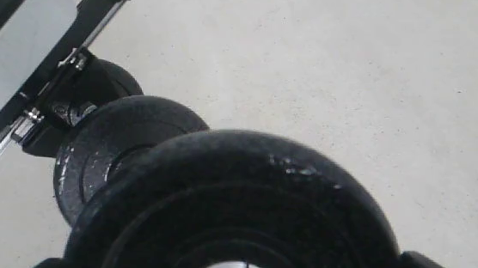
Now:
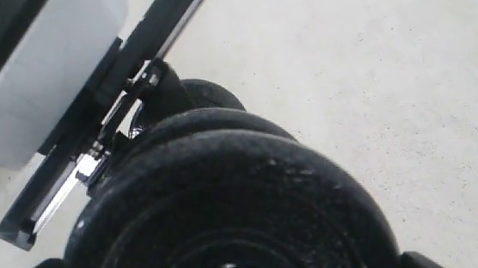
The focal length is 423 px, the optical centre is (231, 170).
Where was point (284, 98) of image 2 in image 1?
[197, 68]
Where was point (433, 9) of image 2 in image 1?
[317, 4]
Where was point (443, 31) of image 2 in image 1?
[322, 22]
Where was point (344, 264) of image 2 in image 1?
moved
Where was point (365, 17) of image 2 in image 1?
[265, 5]
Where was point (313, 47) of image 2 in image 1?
[222, 27]
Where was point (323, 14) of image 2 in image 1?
out of view
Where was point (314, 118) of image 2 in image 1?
[221, 86]
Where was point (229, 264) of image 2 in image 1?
moved
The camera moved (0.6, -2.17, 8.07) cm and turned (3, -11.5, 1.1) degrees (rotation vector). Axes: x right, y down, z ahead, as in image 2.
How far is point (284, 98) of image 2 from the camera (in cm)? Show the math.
In image 1: (197, 68)
Lens distortion: small
Corrected for the turn = (197, 68) rotated by (-3, 11.5, -1.1) degrees = (280, 91)
Parallax in y = 91 - 98 = -7 px, too small to triangulate
Depth by eye ≈ 40.4 cm
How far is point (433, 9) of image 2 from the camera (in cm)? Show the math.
In image 1: (317, 4)
Lens distortion: small
Corrected for the turn = (317, 4) rotated by (-3, 11.5, -1.1) degrees = (405, 17)
Parallax in x = 405 - 433 = -28 px
Pixels from centre = 405 - 231 = 174 px
Depth = (focal length * move right - pixels from centre * move ahead) / parallax = (423 * 0.6 - 174 * 8.07) / (-28) = (253.8 - 1404.18) / (-28) = -1150.38 / (-28) = 41.1 cm
